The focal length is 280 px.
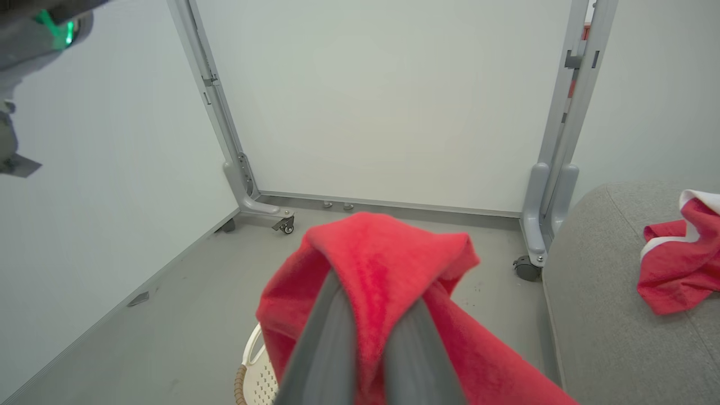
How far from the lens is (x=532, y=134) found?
0.679 meters

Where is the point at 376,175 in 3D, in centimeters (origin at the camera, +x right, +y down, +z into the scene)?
(5.5, -8.5, 88.1)

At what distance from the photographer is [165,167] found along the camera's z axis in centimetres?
71.6

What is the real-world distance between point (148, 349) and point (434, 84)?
0.946m

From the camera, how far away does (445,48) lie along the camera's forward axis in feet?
2.116

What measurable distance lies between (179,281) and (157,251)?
150 millimetres

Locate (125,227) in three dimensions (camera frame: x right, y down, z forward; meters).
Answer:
(-0.552, 0.061, 0.637)

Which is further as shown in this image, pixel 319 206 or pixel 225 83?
pixel 319 206

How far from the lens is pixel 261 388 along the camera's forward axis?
443mm

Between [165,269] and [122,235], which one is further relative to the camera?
[165,269]

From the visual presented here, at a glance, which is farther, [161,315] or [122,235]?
[161,315]

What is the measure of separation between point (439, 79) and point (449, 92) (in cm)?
4.3

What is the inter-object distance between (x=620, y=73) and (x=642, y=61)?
40 millimetres

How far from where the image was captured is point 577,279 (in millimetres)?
388

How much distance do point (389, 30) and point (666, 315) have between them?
70.3cm

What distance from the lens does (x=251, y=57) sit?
0.809 metres

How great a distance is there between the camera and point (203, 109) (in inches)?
31.61

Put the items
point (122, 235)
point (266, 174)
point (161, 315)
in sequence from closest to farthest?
point (122, 235)
point (161, 315)
point (266, 174)

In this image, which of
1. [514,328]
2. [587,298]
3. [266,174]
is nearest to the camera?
[587,298]

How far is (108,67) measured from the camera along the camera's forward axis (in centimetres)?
56.9

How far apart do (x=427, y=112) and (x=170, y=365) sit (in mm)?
860

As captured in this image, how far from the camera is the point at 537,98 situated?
2.089ft

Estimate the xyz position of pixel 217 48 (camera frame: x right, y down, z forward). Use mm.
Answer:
(-429, -467, 827)
